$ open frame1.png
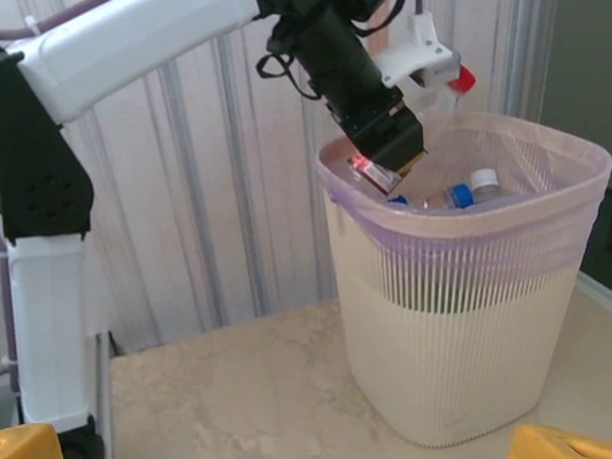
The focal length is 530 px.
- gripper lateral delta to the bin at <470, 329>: 6.9 inches right.
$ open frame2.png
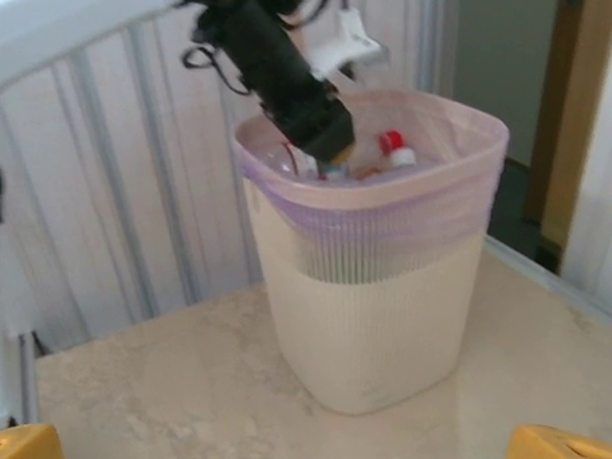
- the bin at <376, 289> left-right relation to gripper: Right.
